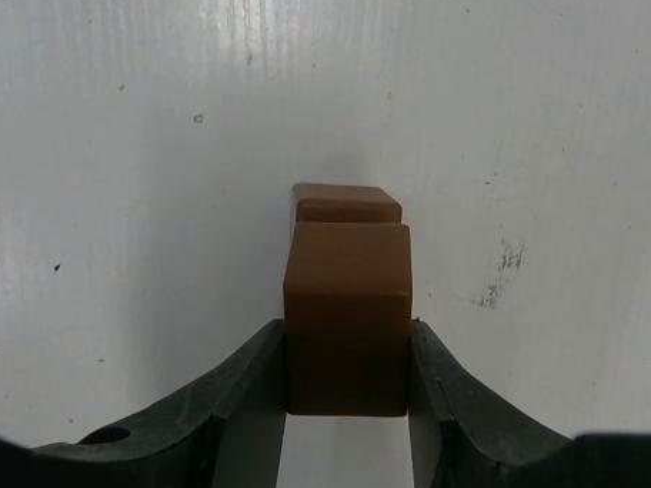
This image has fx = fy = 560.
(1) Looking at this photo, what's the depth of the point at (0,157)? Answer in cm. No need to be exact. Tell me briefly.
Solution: Somewhere near 17 centimetres.
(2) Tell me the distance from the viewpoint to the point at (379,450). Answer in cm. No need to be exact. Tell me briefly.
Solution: About 21 centimetres.
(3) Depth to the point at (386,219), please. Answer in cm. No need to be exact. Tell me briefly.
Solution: Maybe 15 centimetres.
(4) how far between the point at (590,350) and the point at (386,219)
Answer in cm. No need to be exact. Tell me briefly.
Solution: Close to 11 centimetres.
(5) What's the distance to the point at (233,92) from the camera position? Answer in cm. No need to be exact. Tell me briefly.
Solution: Roughly 17 centimetres from the viewpoint.
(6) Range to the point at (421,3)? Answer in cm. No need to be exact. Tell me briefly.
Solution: Roughly 17 centimetres.
